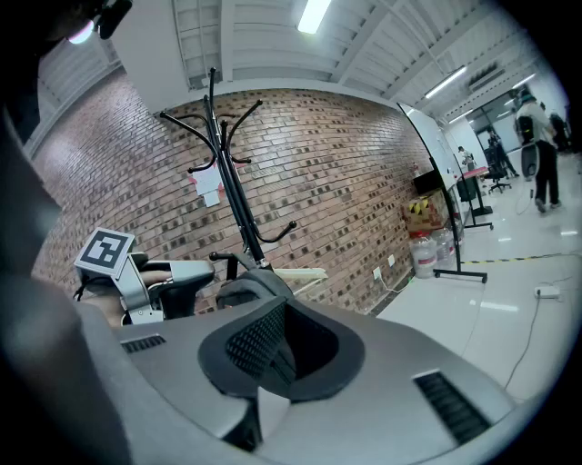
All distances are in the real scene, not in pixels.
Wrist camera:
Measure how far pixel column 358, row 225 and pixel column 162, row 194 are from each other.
approx. 59.1 inches
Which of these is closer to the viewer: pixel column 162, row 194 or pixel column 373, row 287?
pixel column 162, row 194
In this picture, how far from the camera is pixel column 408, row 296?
approx. 41.0 inches
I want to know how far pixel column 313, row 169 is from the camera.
approx. 40.0 inches
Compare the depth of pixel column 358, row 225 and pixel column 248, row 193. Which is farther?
pixel column 358, row 225
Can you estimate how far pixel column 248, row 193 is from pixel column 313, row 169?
approx. 21.2 inches
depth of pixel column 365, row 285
approx. 41.2 inches
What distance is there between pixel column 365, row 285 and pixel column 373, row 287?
approx. 4.4 inches
